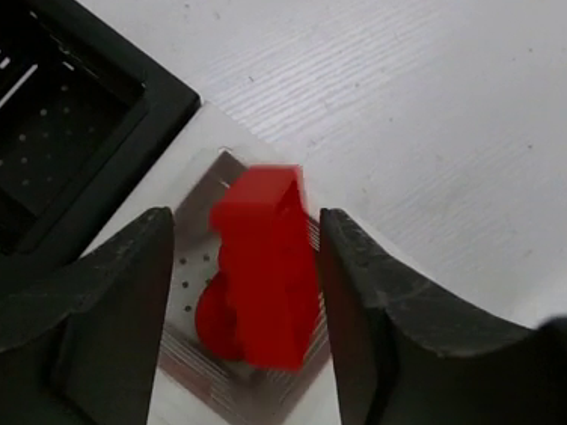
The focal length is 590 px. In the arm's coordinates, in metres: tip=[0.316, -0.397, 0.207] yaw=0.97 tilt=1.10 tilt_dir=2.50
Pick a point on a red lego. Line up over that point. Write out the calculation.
Red lego: at (258, 237)
Where the gripper would land: (240, 224)
Offset right in the image ≈ 0.005 m
Offset up in the image ≈ -0.004 m
Image right, in the arm's axes = (cos(yaw), sin(yaw)) = (cos(0.97), sin(0.97)) = (0.565, 0.825)
Image up, in the arm's axes = (-sin(yaw), cos(yaw)) = (-0.825, 0.565)
Move = offset right × image right + offset up × image up = 0.005 × (0.565, 0.825) + (-0.004) × (-0.825, 0.565) = (0.006, 0.002) m
New position = tip + move = (0.316, -0.397) + (0.006, 0.002) = (0.322, -0.395) m
Length of the move = √(0.006² + 0.002²) = 0.006 m
Lined up to begin with (within 0.02 m)? 0.006 < 0.02, so yes
